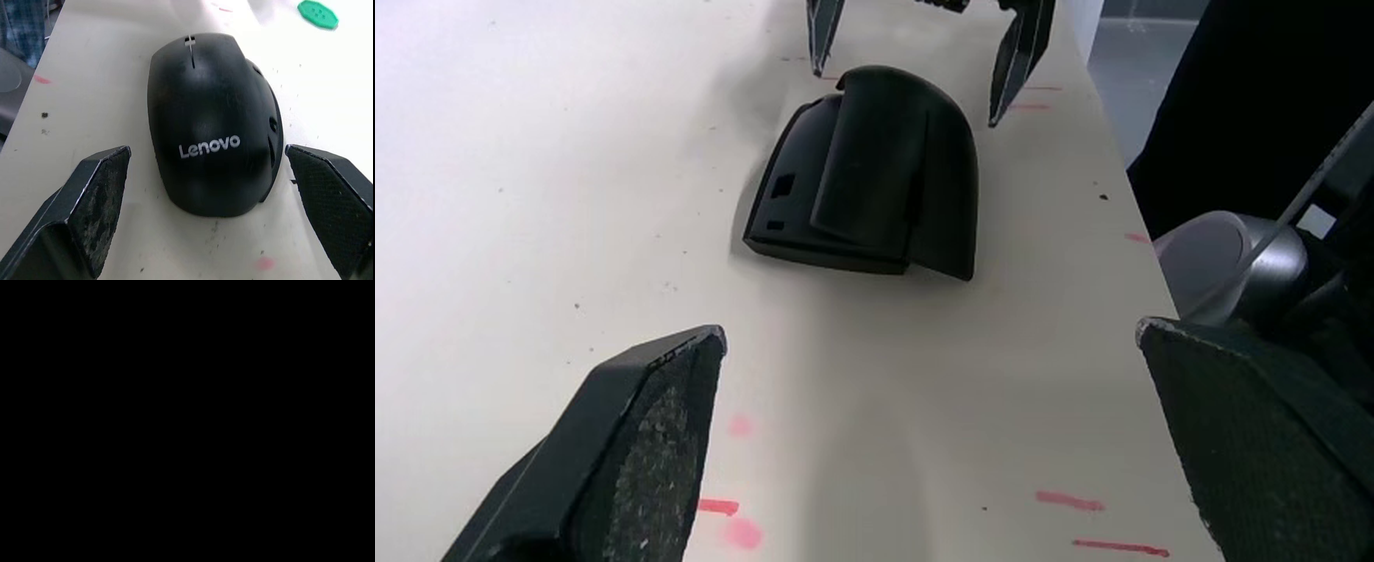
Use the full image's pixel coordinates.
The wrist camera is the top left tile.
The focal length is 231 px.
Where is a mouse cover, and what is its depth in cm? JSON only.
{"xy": [213, 154], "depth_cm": 9.7}
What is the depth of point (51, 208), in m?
0.06
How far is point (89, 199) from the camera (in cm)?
6.3
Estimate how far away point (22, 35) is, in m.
0.65
